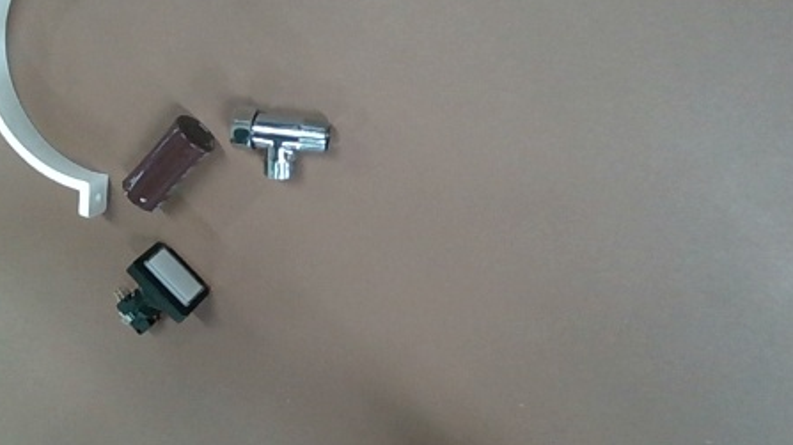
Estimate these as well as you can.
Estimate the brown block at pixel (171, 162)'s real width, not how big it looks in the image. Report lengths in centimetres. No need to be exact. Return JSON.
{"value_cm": 3}
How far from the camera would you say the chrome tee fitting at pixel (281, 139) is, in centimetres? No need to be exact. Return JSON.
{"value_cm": 41}
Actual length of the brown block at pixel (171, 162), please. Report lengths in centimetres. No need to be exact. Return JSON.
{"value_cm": 7}
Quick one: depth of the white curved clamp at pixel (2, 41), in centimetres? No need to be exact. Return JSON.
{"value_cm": 45}
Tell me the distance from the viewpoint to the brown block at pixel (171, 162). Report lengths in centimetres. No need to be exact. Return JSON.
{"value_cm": 43}
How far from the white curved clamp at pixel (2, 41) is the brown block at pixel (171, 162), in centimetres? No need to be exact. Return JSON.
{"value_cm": 14}
